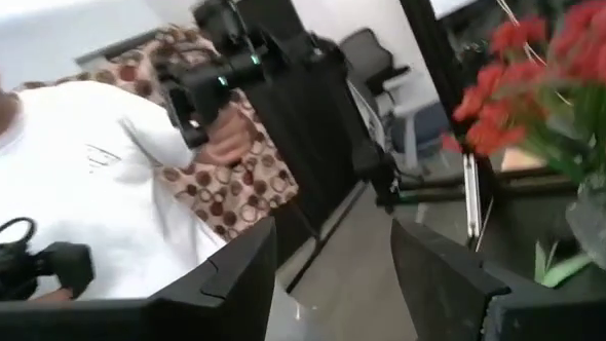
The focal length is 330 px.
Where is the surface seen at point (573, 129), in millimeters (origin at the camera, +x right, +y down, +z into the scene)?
(294, -44, 353)

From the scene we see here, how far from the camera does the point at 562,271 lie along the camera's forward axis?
17.97 inches

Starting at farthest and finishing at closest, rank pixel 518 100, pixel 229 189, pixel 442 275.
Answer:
pixel 229 189
pixel 518 100
pixel 442 275

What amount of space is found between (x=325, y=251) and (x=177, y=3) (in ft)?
7.50

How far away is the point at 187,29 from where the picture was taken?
2160mm

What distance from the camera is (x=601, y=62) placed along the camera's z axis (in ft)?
0.86

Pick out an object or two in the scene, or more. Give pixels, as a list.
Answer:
- glass vase (603, 227)
- white shirt (88, 184)

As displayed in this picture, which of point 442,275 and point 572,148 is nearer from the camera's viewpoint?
point 442,275

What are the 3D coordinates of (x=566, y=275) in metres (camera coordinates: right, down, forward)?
(0.368, 0.147, 0.451)

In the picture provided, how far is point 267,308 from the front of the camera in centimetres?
9.0

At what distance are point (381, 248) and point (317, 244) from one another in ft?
1.88

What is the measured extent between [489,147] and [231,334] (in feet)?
1.26

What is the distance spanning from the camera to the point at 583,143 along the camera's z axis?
36.1cm

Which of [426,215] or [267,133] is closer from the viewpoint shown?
[426,215]

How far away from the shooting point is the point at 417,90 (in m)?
3.24

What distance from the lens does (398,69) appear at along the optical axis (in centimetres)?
341.0

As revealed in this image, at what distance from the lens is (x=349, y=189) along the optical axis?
112.79 inches

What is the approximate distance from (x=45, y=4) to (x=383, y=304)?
2856 millimetres
